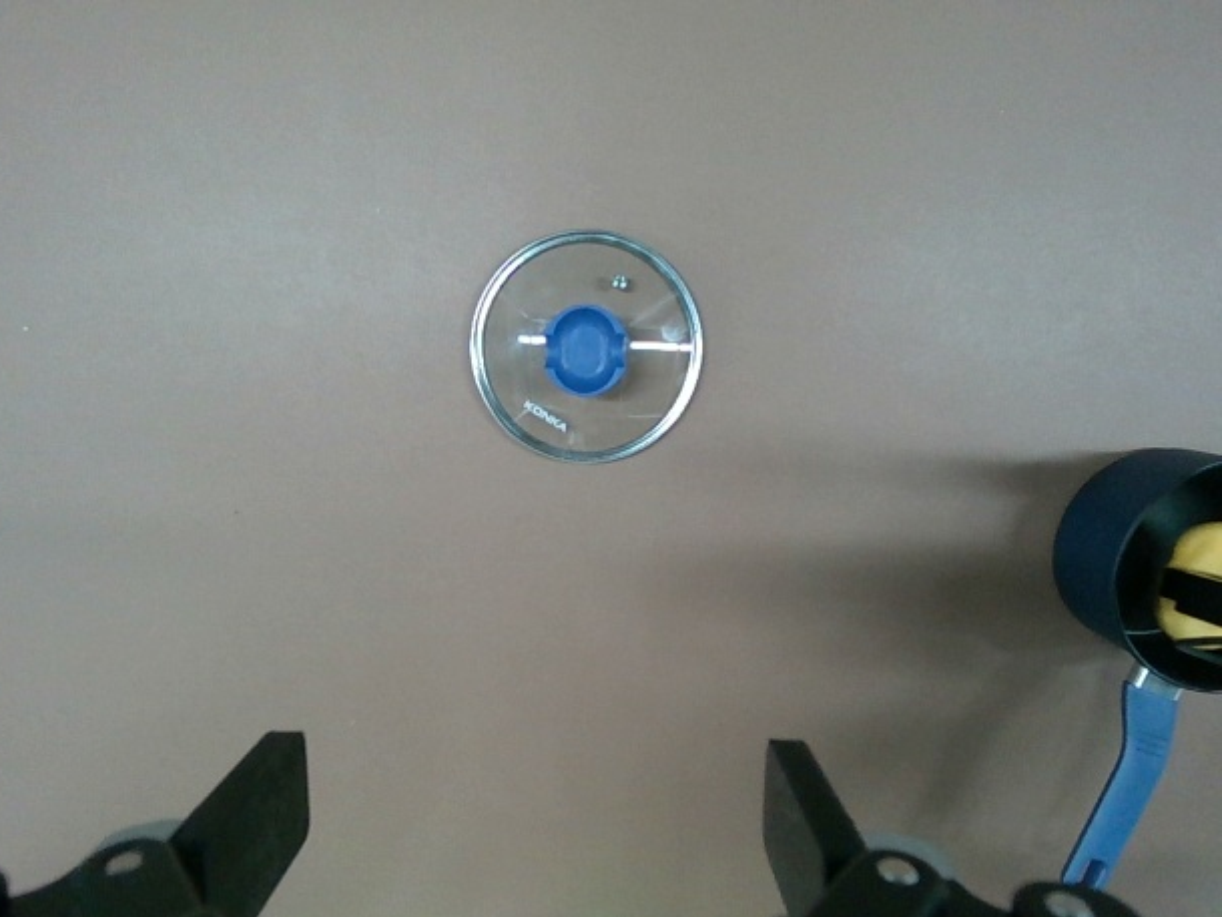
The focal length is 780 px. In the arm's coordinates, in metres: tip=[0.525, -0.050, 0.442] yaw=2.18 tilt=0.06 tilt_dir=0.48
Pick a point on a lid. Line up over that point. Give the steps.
Lid: at (586, 342)
Where the gripper would land: (577, 488)
Offset right in the picture ≈ 0.009 m
Offset up in the picture ≈ 0.109 m
Picture right, in the arm's axes = (cos(yaw), sin(yaw)) = (cos(2.18), sin(2.18)) = (-0.572, 0.820)
Picture up, in the arm's axes = (-sin(yaw), cos(yaw)) = (-0.820, -0.572)
Move = offset right × picture right + offset up × picture up = 0.009 × (-0.572, 0.820) + 0.109 × (-0.820, -0.572) = (-0.095, -0.055) m
New position = tip + move = (0.525, -0.050) + (-0.095, -0.055) = (0.430, -0.105) m
Distance to move = √((-0.095)² + (-0.055)²) = 0.110 m
Lined up before the move (within 0.02 m)? 0.110 ≥ 0.02, so no
